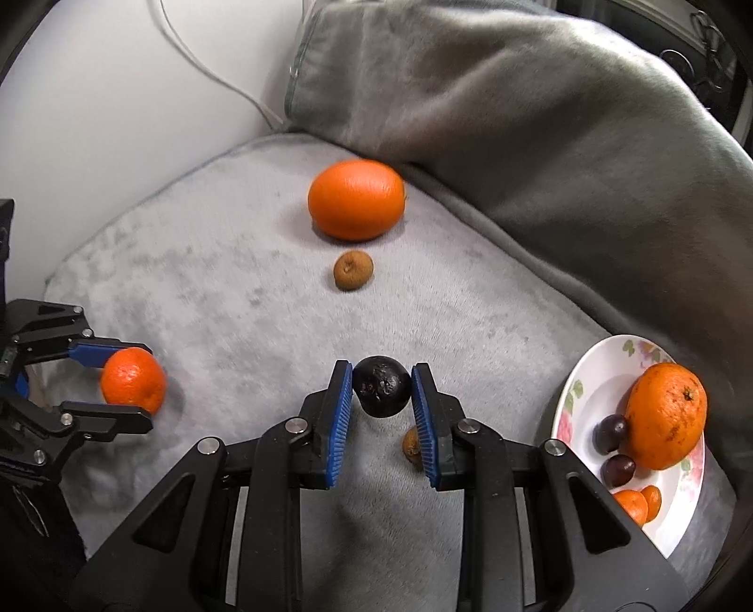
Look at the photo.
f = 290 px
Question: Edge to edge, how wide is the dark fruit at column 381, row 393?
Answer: about 2.3 centimeters

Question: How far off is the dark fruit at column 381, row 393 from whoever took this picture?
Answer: about 11.4 centimeters

